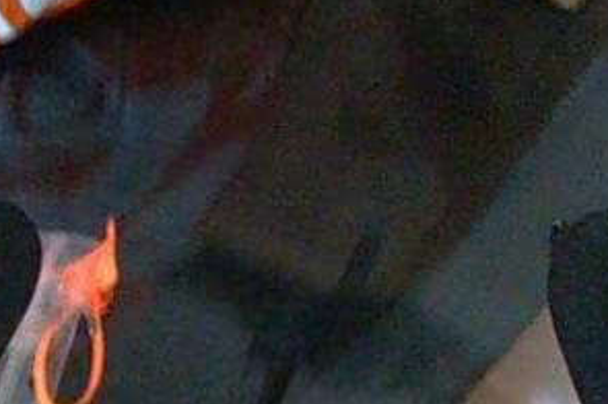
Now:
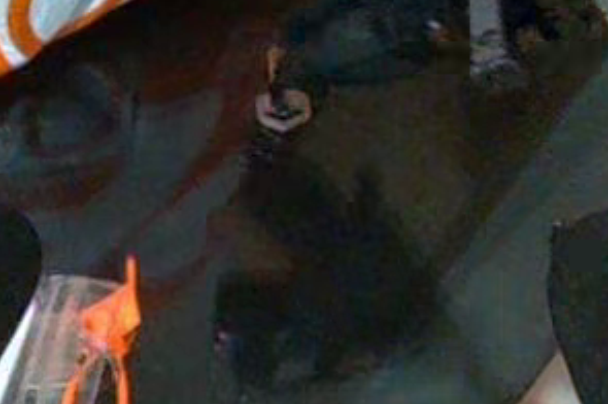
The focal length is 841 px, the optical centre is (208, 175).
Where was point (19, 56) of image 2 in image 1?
[7, 29]
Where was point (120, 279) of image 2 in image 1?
[99, 237]
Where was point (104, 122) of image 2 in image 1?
[88, 93]
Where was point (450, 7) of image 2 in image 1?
moved
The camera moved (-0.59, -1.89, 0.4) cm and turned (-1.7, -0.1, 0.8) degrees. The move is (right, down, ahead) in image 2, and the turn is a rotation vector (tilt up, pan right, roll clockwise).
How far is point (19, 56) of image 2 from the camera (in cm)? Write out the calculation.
Same point in image 1: (7, 29)
Lens distortion: small
Corrected for the turn = (7, 29) rotated by (1.7, 0.1, -0.8) degrees = (5, 6)
Disparity in y = 6 − 56 = -50 px
Pixels from centre = 6 − 175 = -169 px
Depth = (focal length × move down − pixels from centre × move ahead) / disparity = (841 × (-1.89) − (-169) × 0.4) / (-50) = (-1589.49 − (-67.6)) / (-50) = -1521.89 / (-50) = 30.4 cm
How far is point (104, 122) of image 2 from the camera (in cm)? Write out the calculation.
Same point in image 1: (88, 93)
Lens distortion: small
Corrected for the turn = (88, 93) rotated by (1.7, 0.1, -0.8) degrees = (88, 69)
Disparity in y = 69 − 122 = -53 px
Pixels from centre = 69 − 175 = -106 px
Depth = (focal length × move down − pixels from centre × move ahead) / disparity = (841 × (-1.89) − (-106) × 0.4) / (-53) = (-1589.49 − (-42.4)) / (-53) = -1547.09 / (-53) = 29.2 cm
